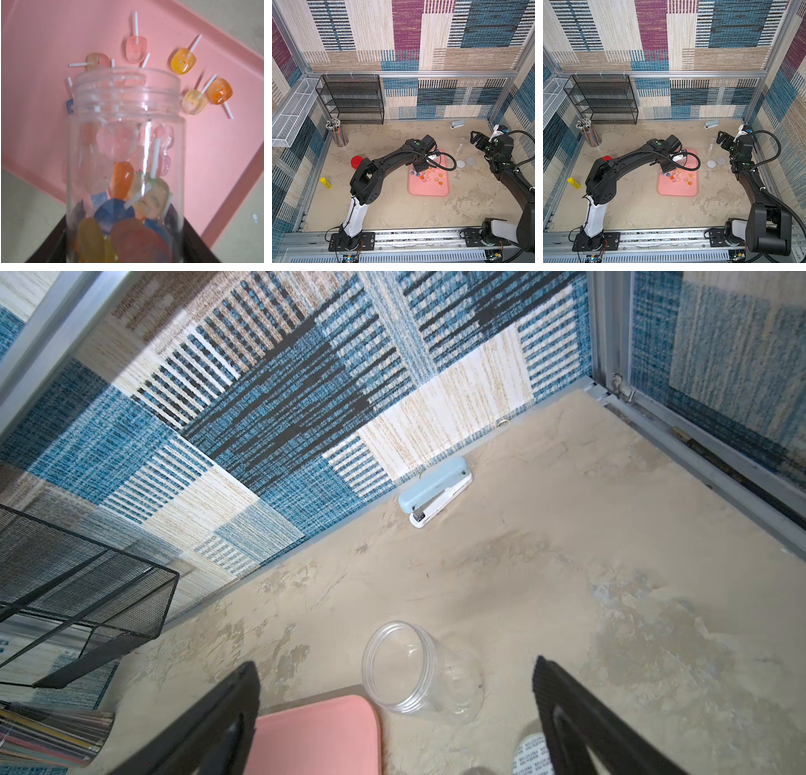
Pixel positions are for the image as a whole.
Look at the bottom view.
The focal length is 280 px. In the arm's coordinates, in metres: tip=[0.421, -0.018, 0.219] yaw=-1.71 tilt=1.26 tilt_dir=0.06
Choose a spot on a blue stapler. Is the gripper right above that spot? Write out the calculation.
Blue stapler: at (433, 491)
Going straight down, the gripper lands at: (528, 748)
Error right in the picture ≈ -0.041 m
Error up in the picture ≈ 0.261 m
Picture right, in the arm's axes = (cos(yaw), sin(yaw)) = (cos(-1.71), sin(-1.71)) = (-0.139, -0.990)
Picture up, in the arm's axes = (-sin(yaw), cos(yaw)) = (0.990, -0.139)
Move = error right × picture right + error up × picture up = -0.041 × (-0.139, -0.990) + 0.261 × (0.990, -0.139) = (0.264, 0.004) m
Target = tip + move = (0.421, -0.018) + (0.264, 0.004) = (0.685, -0.014) m
Distance to move = √(0.264² + 0.004²) = 0.264 m
Lined up (within 0.02 m)? 0.264 ≥ 0.02, so no
